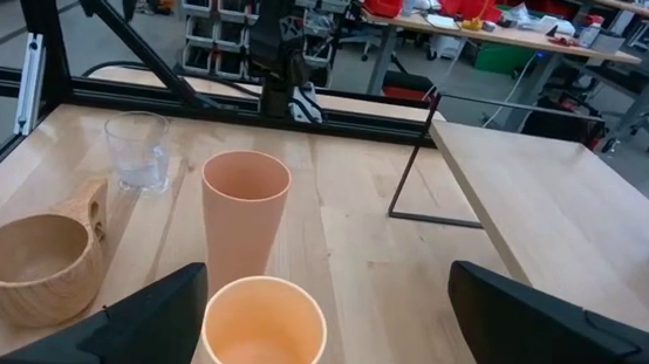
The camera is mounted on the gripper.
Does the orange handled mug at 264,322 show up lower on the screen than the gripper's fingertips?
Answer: yes
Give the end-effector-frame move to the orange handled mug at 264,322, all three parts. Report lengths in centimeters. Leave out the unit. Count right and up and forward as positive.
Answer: -3.3, -13.8, +16.4
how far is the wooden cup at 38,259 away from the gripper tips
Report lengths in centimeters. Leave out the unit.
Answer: 35.1
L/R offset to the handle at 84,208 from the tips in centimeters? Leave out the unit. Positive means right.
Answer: -20.6
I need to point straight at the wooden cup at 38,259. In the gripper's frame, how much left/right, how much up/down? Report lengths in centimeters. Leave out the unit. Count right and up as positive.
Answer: -25.0, -11.0
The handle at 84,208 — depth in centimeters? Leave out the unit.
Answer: 35.5
